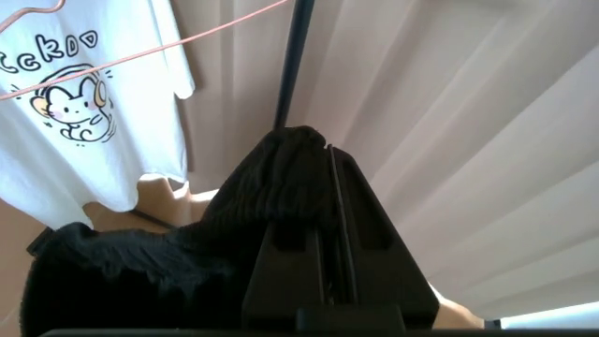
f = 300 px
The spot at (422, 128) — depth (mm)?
Roughly 687 mm.
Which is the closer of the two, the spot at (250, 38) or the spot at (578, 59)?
The spot at (578, 59) is closest.
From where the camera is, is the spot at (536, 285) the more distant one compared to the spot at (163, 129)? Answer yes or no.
yes
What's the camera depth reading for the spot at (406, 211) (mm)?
It's about 958 mm away.
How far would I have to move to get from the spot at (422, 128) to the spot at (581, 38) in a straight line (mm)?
Approximately 291 mm.
